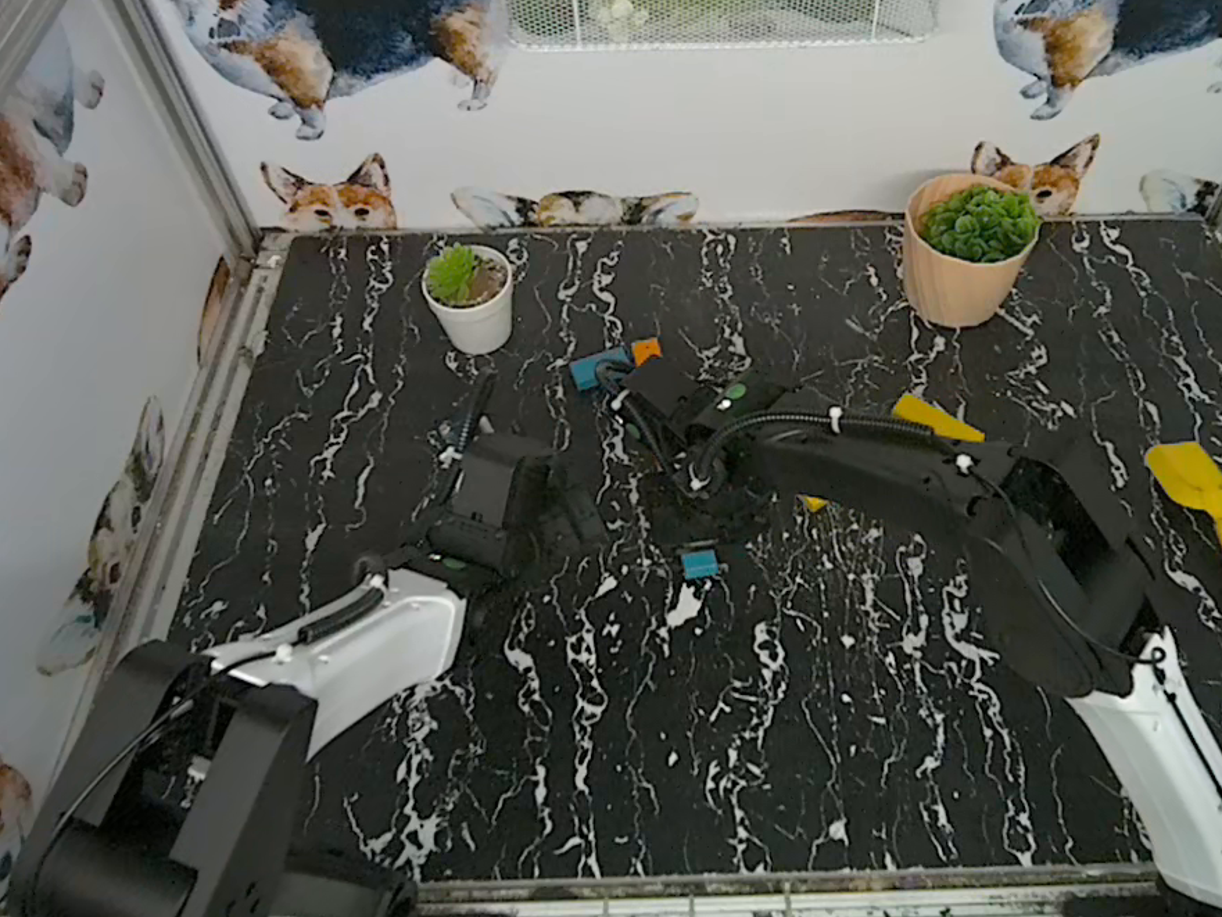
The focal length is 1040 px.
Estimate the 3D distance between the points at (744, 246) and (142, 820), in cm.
88.5
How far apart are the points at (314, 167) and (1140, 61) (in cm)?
92.9
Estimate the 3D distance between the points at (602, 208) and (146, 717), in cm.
87.5
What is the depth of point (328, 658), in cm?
52.4
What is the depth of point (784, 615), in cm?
93.3
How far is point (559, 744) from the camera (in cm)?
86.3
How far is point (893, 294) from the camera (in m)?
1.18
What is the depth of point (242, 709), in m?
0.46
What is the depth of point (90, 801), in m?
0.45
